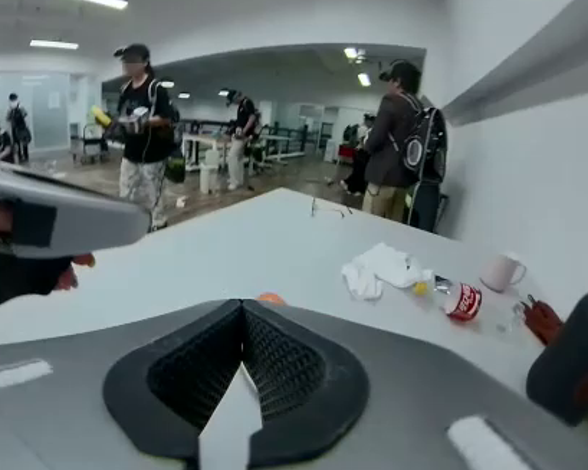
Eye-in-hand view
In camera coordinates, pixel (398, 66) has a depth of 1.060 m.
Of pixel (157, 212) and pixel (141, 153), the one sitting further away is pixel (157, 212).
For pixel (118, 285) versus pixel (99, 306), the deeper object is pixel (118, 285).
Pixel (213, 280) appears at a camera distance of 0.364 m.
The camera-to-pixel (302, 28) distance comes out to 1.863 m.
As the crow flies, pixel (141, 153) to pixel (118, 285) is 1.370 m.
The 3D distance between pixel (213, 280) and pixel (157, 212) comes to 1.607 m.
